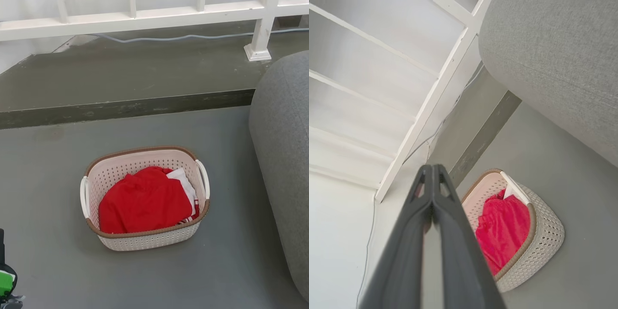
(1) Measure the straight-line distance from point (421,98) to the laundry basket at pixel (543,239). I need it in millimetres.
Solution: The vector from point (421,98) to the laundry basket at pixel (543,239) has a length of 810mm.
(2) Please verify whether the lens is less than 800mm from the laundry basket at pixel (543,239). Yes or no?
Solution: Yes.
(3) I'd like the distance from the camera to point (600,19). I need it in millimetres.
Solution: Looking through the camera, point (600,19) is about 199mm away.
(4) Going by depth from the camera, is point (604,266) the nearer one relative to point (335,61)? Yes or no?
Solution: Yes.
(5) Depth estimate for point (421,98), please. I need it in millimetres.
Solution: In camera coordinates, point (421,98) has a depth of 1012mm.
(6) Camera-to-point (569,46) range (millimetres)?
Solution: Point (569,46) lies at roughly 227mm from the camera.
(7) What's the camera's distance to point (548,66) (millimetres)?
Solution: Looking through the camera, point (548,66) is about 257mm away.
